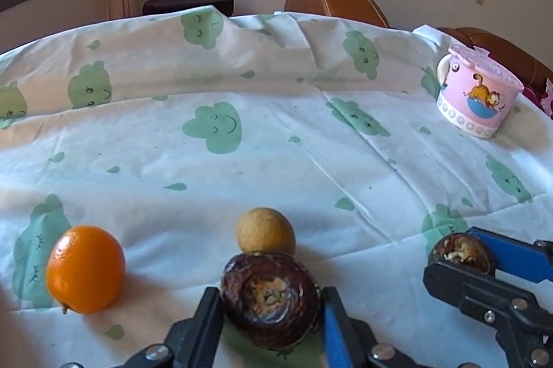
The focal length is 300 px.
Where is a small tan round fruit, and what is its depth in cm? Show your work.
Location: (265, 230)
Opposite edges: (236, 229), (294, 232)
Size in the image = √((294 - 236)² + (232 - 229)²) = 58 px
True size ≈ 2.6 cm
Distance = focal length × true size / size in the image = 300 × 2.6 / 58 = 13.4 cm
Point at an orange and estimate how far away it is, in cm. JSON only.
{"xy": [85, 269], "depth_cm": 10.3}
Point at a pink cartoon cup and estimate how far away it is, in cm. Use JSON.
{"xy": [476, 97], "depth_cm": 25.0}
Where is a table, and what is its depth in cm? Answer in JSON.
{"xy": [254, 129], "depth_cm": 21.6}
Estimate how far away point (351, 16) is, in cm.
96.6
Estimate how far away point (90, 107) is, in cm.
21.9
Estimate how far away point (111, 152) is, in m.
0.187
